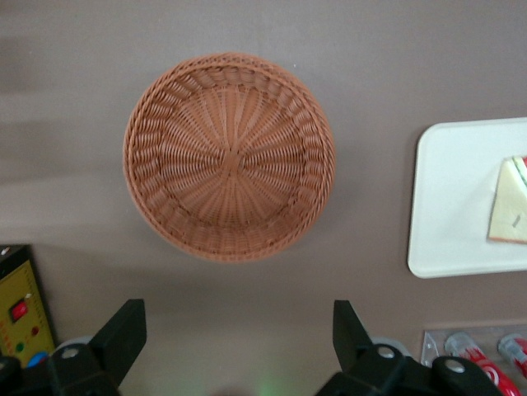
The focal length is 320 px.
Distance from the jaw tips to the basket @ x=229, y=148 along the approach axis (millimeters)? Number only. 334
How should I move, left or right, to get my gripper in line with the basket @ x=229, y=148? left
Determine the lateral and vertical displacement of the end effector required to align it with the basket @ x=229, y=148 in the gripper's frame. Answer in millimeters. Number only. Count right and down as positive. [-40, -78]
